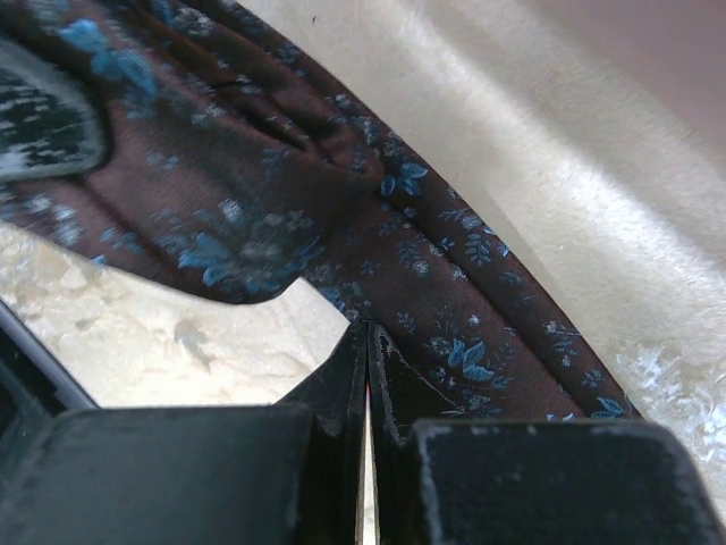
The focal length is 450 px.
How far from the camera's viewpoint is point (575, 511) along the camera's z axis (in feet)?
0.10

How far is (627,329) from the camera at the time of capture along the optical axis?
0.13 m

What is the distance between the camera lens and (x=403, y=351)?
13.7 centimetres

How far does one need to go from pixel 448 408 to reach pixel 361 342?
4.7 centimetres

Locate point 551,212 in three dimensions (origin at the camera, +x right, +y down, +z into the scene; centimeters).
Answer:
(5.1, -1.9, 12.6)

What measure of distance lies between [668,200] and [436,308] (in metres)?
0.07

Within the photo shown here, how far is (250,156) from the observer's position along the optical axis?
0.242ft

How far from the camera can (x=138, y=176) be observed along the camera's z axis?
74mm

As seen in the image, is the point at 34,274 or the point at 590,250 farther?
the point at 34,274

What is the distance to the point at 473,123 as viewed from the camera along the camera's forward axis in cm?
12.7

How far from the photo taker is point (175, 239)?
8.2 cm

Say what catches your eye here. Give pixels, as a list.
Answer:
- flat tie (454,295)

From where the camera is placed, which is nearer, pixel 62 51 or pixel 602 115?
pixel 62 51

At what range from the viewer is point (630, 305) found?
0.13m

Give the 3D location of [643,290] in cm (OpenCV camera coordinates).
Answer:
(7.6, 0.3, 12.3)

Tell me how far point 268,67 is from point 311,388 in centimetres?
6.4

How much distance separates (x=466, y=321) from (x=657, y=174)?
0.06m

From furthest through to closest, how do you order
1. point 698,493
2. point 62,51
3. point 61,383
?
1. point 61,383
2. point 62,51
3. point 698,493
